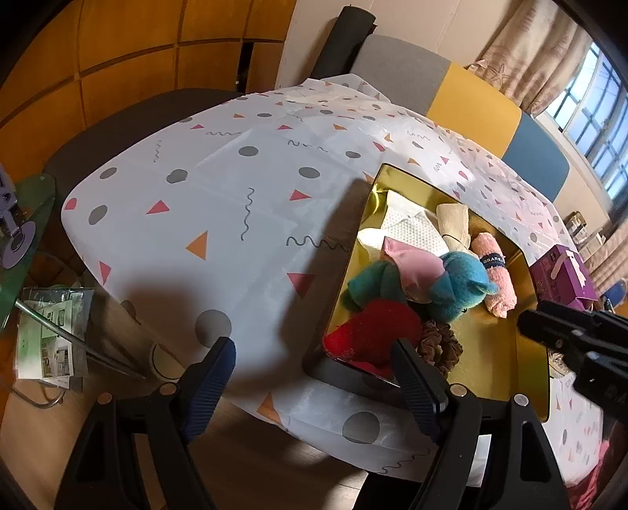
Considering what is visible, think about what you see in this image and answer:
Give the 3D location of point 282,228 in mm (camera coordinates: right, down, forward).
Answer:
(-30, -47, 247)

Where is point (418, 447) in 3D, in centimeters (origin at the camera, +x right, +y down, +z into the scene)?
(9.2, 14.9, 15.2)

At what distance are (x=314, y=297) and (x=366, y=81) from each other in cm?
102.3

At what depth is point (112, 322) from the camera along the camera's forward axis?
0.586 meters

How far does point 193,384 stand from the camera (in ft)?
0.239

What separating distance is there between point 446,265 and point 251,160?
28.5 cm

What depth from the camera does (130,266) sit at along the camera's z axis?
187mm

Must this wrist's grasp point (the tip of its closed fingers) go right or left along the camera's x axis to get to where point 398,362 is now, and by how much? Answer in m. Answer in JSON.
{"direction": "right", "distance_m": 0.041}

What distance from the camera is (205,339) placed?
0.170 metres

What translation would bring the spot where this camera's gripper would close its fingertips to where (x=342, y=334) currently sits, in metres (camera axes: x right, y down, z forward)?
(0.023, 0.010, 0.043)

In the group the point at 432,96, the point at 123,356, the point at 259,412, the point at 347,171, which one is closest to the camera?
the point at 259,412

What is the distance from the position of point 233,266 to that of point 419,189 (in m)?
0.266

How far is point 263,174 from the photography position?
297 mm

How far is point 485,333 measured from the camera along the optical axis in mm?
230

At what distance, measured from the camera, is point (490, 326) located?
0.238m

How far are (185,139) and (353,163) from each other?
29.0 centimetres

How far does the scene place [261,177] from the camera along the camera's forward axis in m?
0.292

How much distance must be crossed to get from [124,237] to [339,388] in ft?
0.839

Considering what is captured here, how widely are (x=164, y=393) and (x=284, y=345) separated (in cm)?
11.8

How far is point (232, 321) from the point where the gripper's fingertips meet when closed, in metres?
0.080

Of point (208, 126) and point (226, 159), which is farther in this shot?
point (208, 126)

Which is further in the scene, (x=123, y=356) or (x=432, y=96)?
(x=432, y=96)

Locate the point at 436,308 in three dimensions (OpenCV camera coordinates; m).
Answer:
(0.113, 0.031, 0.197)

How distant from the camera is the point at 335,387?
169mm

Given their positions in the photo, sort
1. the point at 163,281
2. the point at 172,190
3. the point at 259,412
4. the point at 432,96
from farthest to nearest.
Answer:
the point at 432,96
the point at 172,190
the point at 163,281
the point at 259,412

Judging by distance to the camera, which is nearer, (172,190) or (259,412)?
(259,412)

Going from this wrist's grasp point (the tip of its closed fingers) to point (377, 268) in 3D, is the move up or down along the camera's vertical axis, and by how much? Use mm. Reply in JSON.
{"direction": "up", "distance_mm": 39}
